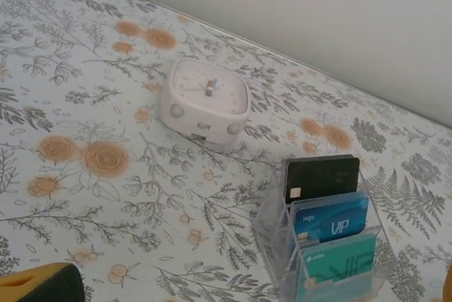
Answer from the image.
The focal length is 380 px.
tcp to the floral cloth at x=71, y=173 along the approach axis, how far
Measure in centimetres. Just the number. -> 20.4
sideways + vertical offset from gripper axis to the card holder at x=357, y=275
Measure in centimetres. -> right by 8.5, down by 17.3
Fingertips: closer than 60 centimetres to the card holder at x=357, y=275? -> yes
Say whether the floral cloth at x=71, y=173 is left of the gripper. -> yes
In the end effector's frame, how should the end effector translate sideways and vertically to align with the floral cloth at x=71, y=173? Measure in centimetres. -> left by 16.1, down by 9.1
